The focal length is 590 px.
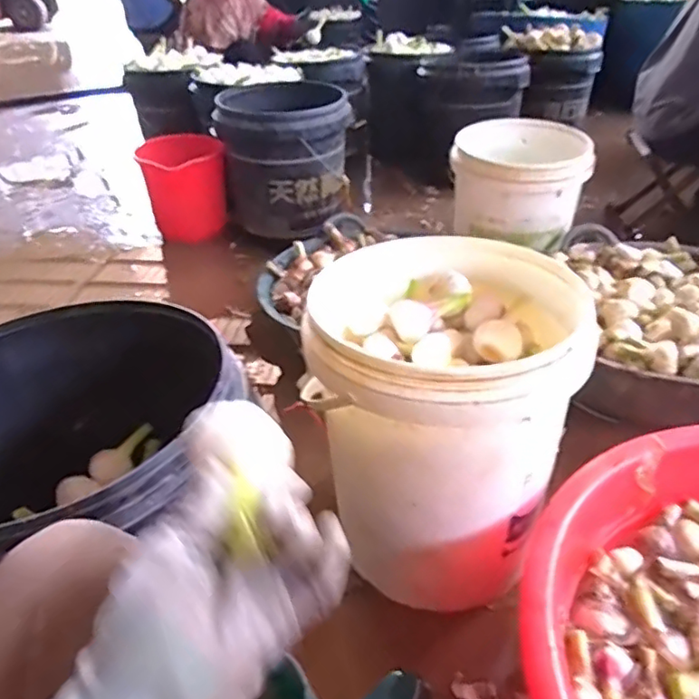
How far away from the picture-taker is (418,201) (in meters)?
1.835

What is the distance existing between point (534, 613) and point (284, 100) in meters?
1.456

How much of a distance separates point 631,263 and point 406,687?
87.9 cm

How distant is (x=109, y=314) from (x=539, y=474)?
52.5 cm

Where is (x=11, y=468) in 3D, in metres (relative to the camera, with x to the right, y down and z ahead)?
(-0.414, 0.146, 0.719)

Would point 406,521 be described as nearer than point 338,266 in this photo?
Yes

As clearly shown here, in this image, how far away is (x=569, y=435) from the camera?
0.989 m

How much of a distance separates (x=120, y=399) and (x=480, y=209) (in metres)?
0.858

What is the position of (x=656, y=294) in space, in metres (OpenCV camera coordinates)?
(0.547, -0.097, 1.045)

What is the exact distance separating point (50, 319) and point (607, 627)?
69.0 centimetres

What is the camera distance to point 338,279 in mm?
731

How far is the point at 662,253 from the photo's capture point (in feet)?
3.904

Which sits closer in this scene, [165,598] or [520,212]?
[165,598]

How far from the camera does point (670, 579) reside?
65.7 cm

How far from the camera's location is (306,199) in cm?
150.3

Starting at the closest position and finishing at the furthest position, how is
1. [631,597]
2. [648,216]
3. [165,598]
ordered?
1. [165,598]
2. [631,597]
3. [648,216]

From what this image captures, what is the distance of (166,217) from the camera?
1659mm

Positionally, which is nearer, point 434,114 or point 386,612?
point 386,612

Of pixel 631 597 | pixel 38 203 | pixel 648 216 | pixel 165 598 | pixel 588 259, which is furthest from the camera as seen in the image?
pixel 38 203

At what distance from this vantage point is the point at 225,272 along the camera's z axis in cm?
162.7

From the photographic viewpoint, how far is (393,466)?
609 millimetres

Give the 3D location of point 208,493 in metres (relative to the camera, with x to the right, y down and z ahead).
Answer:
(-0.075, 0.077, 0.314)

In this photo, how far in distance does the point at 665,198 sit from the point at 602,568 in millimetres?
1232
